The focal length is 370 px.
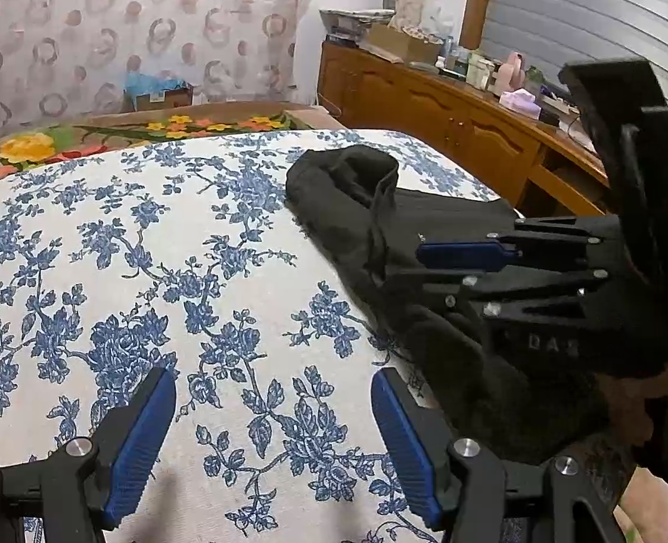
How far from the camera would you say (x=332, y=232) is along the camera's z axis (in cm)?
24.0

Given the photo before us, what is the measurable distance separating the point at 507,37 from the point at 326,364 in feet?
6.235

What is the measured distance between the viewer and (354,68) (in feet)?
5.662

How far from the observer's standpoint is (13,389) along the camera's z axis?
0.118 metres

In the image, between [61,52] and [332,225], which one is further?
[61,52]

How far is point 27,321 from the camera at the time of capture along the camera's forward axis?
147mm

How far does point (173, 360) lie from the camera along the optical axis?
15.9cm

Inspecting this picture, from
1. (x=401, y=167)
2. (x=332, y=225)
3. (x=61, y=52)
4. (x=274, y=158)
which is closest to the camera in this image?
(x=332, y=225)

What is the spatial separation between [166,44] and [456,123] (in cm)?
143.9

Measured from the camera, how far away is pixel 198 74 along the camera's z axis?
1.644m

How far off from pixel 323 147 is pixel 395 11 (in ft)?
6.057

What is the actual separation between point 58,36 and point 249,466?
2.051 m

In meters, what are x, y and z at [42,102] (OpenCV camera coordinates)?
(-1.435, -0.905, 1.286)

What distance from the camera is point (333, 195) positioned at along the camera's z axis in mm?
260

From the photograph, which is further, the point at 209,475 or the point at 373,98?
the point at 373,98

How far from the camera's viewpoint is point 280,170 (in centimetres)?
32.5

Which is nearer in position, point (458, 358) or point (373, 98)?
point (458, 358)

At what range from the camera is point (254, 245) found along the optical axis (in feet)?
0.776

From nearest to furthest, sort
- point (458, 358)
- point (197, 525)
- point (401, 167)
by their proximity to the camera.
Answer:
point (197, 525) < point (458, 358) < point (401, 167)

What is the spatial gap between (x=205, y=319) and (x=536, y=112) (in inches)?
58.65

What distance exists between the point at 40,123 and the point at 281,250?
1983 millimetres

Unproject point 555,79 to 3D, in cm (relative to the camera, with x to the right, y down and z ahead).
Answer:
(102.3, -83.7, 124.9)

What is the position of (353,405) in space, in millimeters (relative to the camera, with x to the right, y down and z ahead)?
(10, 62, 164)
